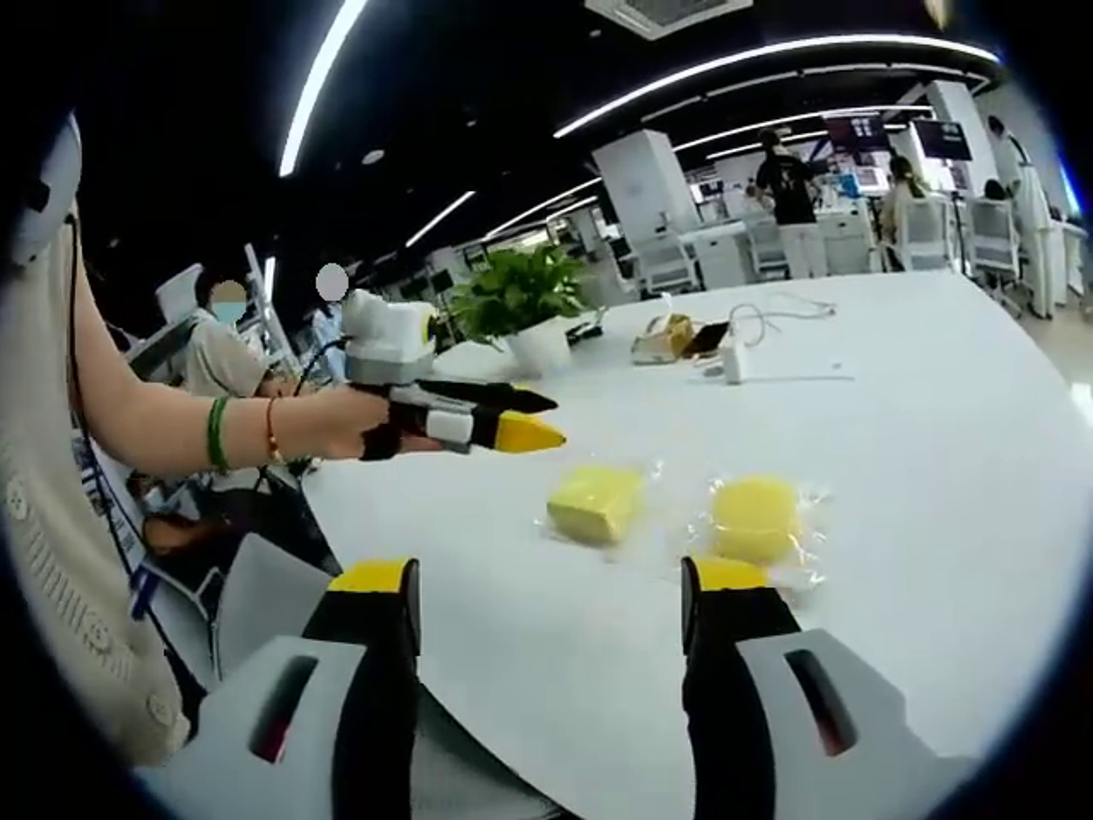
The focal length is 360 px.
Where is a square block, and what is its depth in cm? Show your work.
Position in the image: (595, 503)
Endpoints: (547, 507), (641, 507)
Size in pixels = 641 - 547 = 94 px
Actual size: about 10.0 cm
Distance = focal length * actual size / size in pixels = 360 * 10.0 / 94 = 38.3 cm
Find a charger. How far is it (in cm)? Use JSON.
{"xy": [738, 363], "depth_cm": 49.4}
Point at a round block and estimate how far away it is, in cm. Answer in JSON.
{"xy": [757, 516], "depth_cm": 24.8}
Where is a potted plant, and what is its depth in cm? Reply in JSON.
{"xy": [521, 291], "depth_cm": 77.7}
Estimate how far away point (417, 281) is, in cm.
508.3
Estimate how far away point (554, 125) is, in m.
3.476
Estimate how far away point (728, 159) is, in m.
4.189
